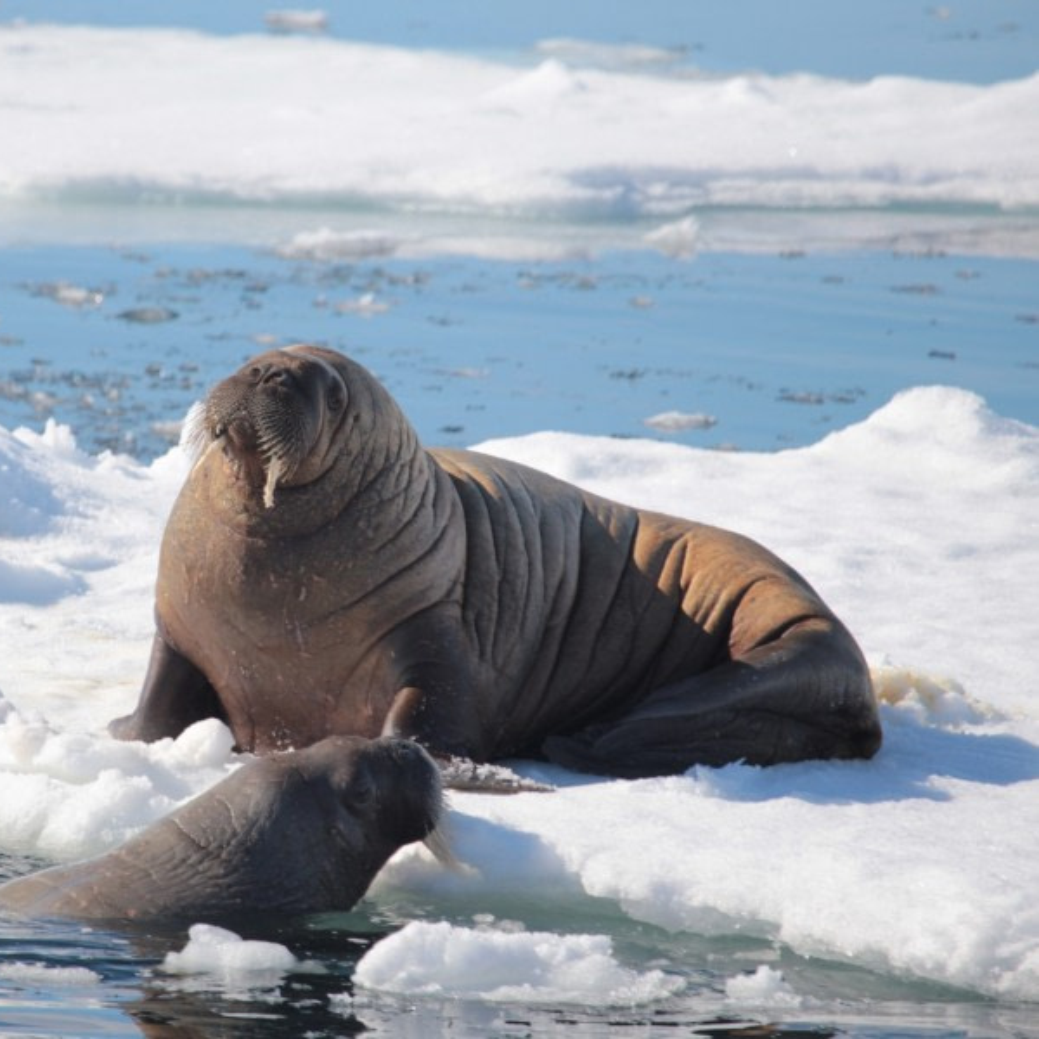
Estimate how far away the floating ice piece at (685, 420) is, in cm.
2282.8
